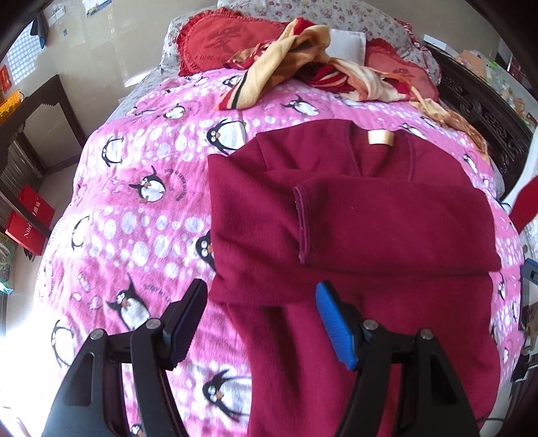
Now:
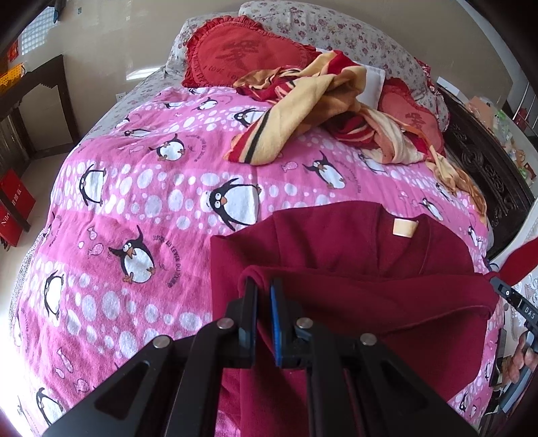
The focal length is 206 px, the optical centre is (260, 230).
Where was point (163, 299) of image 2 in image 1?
[172, 209]
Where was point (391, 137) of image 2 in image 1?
[361, 77]
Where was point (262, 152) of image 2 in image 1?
[244, 99]
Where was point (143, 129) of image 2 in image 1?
[150, 110]
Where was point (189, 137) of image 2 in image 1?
[188, 103]
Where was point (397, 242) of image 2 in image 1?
[376, 151]
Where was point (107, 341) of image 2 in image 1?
[123, 254]
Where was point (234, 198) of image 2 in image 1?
[225, 132]
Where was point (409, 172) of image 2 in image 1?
[388, 107]
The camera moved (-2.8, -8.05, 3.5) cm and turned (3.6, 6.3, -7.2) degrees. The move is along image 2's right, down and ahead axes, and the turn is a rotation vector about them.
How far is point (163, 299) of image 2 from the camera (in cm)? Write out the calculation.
Same point in image 1: (172, 209)
Lens distortion: too large to triangulate
Estimated depth ≈ 15.6 cm
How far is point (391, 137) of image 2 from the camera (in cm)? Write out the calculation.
Same point in image 1: (361, 77)
Lens distortion: too large to triangulate
Estimated depth ≈ 25.1 cm
